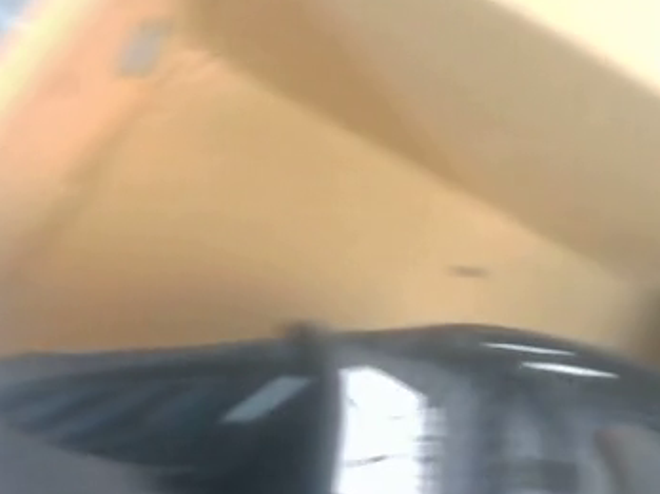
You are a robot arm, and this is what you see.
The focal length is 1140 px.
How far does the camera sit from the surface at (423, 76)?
roughly 44.7 centimetres
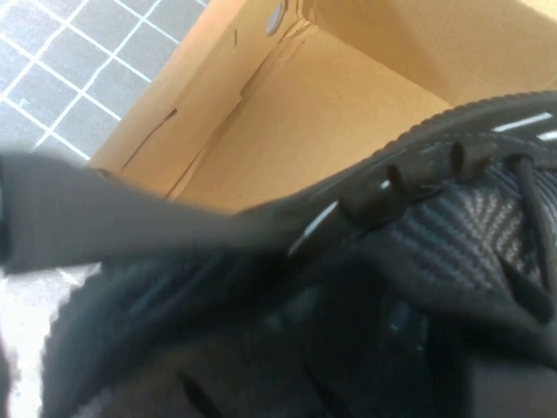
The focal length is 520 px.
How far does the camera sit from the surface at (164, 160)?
roughly 34.0 centimetres
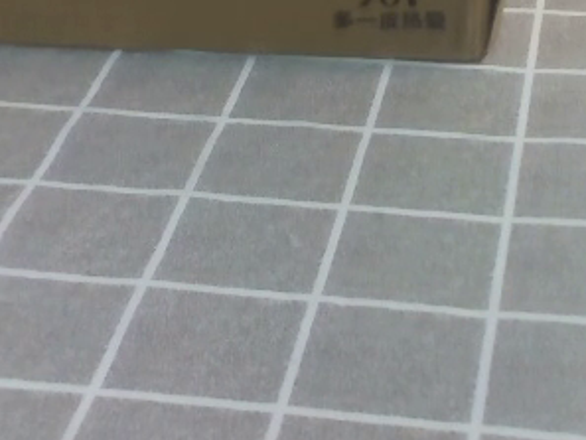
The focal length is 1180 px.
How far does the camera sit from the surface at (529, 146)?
roughly 36.3 centimetres
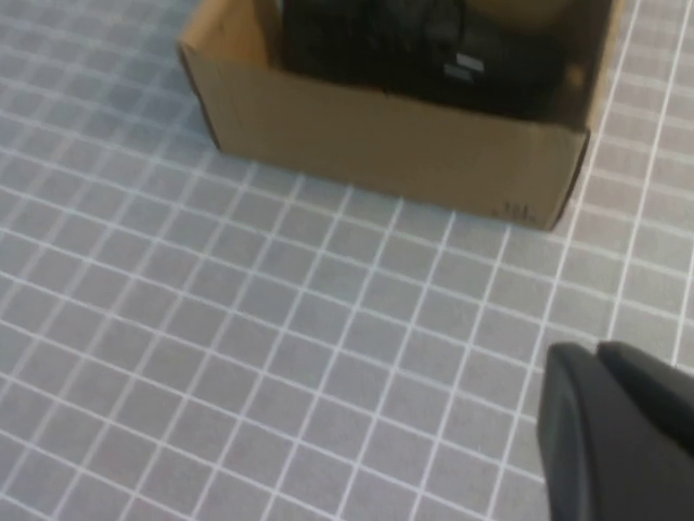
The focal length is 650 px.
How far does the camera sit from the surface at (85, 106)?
roughly 66.2 centimetres
